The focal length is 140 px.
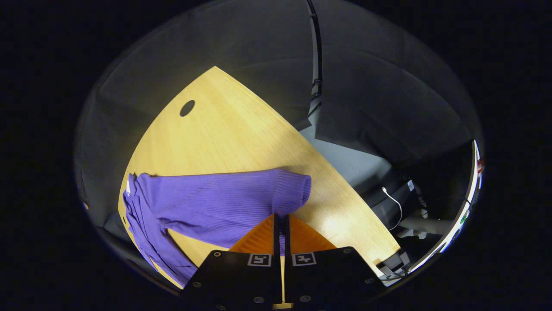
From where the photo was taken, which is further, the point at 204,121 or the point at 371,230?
the point at 204,121

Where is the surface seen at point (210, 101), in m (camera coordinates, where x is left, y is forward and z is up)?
(0.152, 0.265, 0.149)

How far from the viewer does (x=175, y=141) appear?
0.258 metres

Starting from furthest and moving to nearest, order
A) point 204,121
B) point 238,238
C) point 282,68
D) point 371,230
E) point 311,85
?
point 311,85, point 282,68, point 204,121, point 238,238, point 371,230

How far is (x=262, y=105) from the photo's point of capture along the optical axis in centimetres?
22.5

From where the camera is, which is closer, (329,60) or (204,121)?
(204,121)

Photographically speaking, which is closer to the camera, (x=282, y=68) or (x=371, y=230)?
(x=371, y=230)

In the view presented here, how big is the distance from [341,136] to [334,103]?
33.7 cm

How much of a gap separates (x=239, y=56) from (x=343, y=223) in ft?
1.765

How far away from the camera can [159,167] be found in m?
0.253

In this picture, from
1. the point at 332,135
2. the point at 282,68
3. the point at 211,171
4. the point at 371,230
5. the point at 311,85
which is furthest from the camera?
the point at 332,135

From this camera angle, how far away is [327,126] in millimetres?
886

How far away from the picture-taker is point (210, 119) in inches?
9.71

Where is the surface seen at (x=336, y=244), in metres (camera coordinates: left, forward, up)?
(-0.080, 0.143, -0.130)

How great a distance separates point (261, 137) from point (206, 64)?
375mm

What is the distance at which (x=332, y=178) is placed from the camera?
0.169 metres

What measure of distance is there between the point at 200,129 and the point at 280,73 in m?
0.410

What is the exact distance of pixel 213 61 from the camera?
0.981ft

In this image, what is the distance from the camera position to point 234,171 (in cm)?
20.2

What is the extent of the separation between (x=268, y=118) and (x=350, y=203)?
187 millimetres

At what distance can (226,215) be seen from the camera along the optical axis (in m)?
0.181

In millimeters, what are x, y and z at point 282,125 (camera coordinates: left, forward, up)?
(-8, 205, 58)

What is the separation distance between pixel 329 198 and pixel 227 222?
0.150 meters
